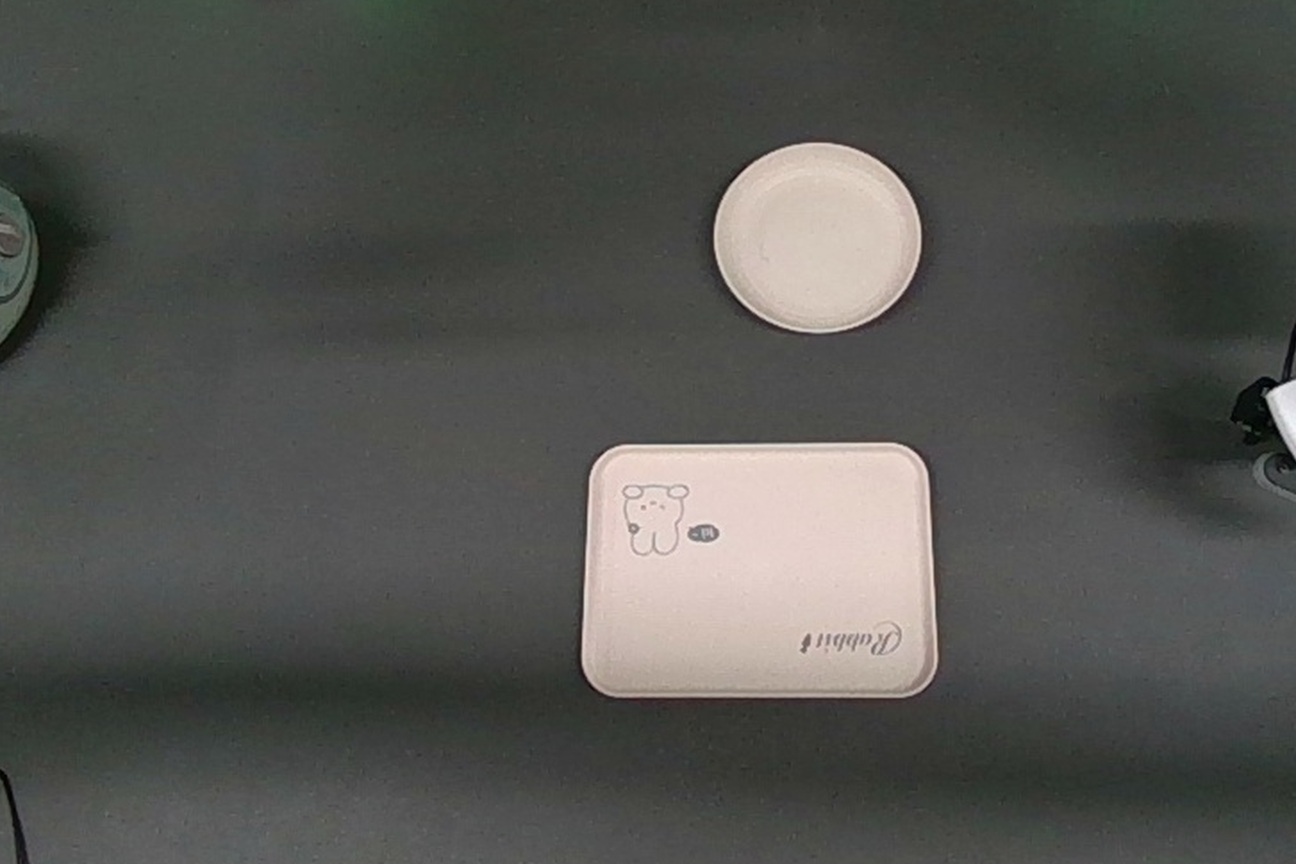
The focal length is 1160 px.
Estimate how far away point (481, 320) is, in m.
1.120
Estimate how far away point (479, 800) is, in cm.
96.9
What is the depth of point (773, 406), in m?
1.077
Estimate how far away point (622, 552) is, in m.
1.035
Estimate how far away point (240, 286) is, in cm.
114.4
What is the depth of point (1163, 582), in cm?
100.4
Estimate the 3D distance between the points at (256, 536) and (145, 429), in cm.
15.8
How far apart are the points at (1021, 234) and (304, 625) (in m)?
0.751
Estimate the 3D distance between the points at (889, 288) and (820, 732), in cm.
40.2
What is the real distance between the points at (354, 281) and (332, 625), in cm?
32.6
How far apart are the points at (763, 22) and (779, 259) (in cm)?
26.7
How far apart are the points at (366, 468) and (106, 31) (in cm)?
58.9
